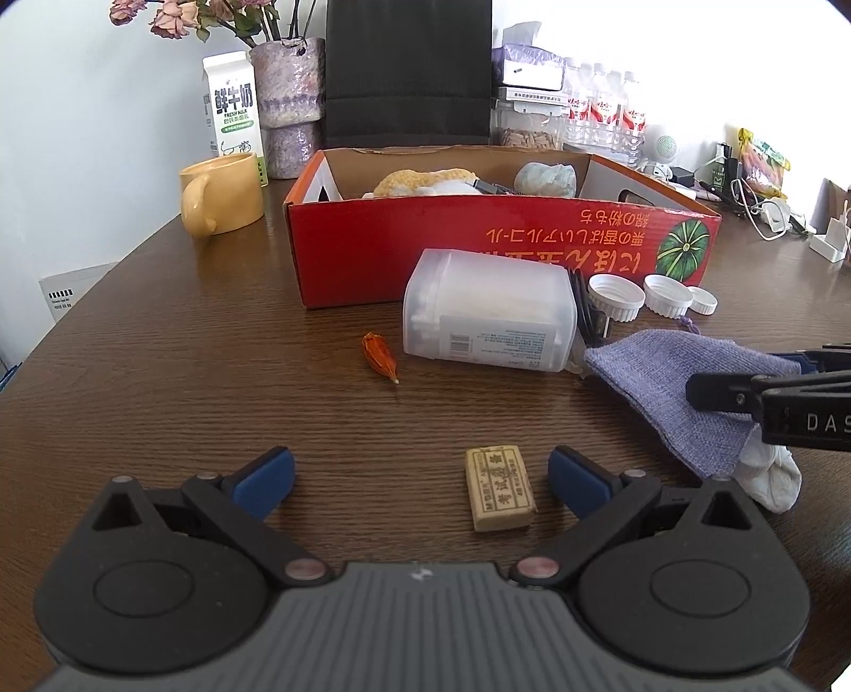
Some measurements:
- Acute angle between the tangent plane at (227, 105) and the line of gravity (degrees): 1
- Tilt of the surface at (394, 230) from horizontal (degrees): 87
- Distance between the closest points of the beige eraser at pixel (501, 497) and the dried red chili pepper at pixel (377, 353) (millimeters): 59
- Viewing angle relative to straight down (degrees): 53
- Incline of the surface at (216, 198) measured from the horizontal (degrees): 84
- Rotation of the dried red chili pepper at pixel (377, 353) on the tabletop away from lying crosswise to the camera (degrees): 63
